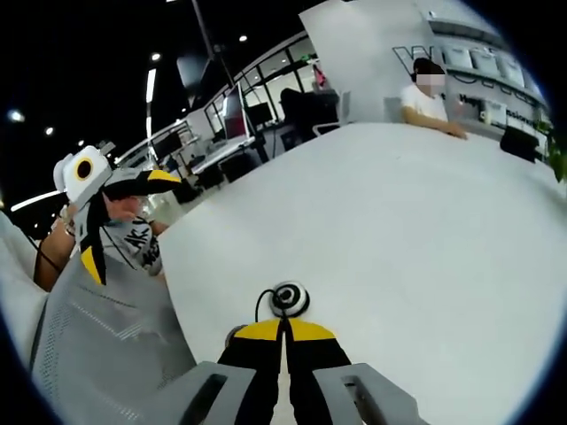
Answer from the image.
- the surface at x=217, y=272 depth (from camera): 28 cm
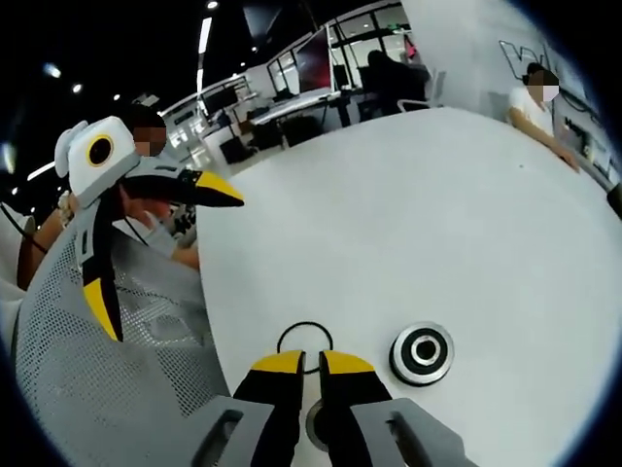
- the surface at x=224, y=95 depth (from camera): 201 cm
